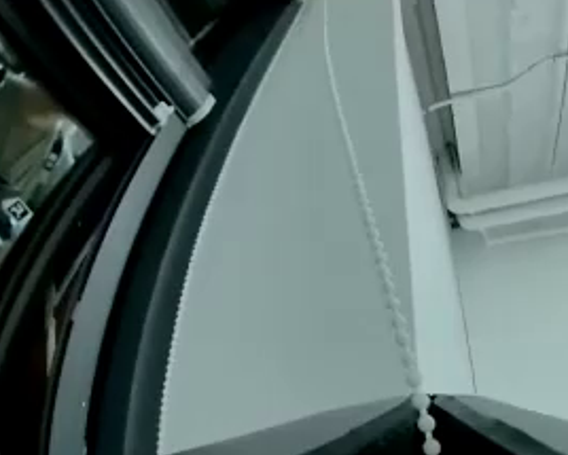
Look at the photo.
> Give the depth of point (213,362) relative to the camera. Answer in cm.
28.1
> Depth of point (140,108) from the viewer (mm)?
397
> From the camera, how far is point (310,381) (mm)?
222
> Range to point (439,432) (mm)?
83
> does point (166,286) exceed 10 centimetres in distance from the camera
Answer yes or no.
yes
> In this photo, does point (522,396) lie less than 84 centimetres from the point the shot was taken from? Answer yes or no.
no
